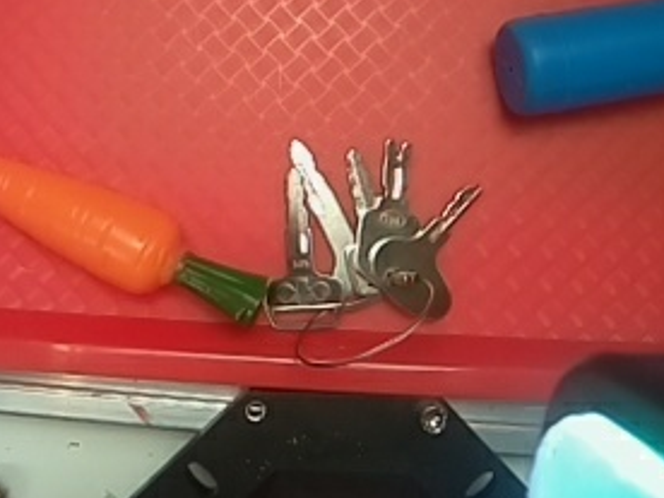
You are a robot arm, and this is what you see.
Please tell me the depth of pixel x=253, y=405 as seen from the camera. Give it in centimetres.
27.6 cm

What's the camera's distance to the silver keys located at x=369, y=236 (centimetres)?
28.6 cm

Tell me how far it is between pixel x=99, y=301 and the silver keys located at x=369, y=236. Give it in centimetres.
9.9 cm

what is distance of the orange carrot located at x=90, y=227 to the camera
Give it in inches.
10.2 in

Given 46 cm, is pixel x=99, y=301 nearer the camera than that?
yep

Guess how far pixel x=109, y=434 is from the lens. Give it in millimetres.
292 mm

